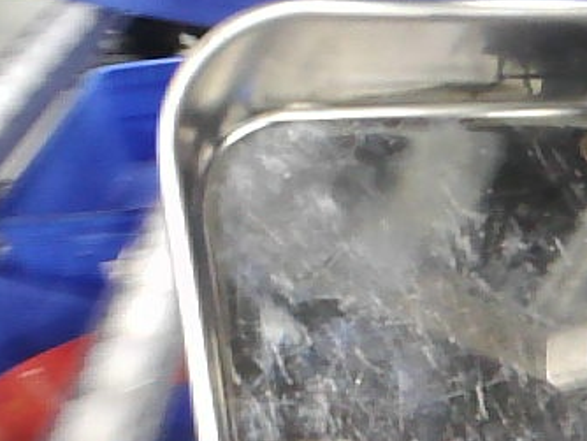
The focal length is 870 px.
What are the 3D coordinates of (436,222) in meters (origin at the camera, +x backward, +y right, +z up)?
(-0.195, 0.031, 0.000)

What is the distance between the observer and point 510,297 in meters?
0.198

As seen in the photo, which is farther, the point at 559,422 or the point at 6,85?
the point at 6,85

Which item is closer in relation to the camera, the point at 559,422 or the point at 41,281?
the point at 559,422

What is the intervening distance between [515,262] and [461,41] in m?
0.052

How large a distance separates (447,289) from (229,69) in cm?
6.8

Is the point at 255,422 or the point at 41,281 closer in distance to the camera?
the point at 255,422

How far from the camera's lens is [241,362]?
0.556 ft

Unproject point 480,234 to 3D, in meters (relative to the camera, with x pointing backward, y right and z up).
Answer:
(-0.196, 0.041, -0.003)

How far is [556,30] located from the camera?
21.3 cm

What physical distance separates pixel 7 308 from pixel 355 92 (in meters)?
0.791

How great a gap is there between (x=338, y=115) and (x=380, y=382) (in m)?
0.064

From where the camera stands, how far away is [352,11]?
192 millimetres

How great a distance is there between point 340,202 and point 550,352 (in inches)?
2.15

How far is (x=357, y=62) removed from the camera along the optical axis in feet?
0.656

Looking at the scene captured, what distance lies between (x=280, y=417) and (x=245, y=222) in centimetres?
4.5

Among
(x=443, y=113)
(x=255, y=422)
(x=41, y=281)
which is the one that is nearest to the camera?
(x=255, y=422)

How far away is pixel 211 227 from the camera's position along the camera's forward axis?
0.609ft

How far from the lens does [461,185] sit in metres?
0.201

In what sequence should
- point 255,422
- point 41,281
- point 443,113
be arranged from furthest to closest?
1. point 41,281
2. point 443,113
3. point 255,422

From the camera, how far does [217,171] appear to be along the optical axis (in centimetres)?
19.6

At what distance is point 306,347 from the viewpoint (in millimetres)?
174

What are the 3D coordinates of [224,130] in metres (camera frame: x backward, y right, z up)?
(-0.198, -0.016, 0.020)
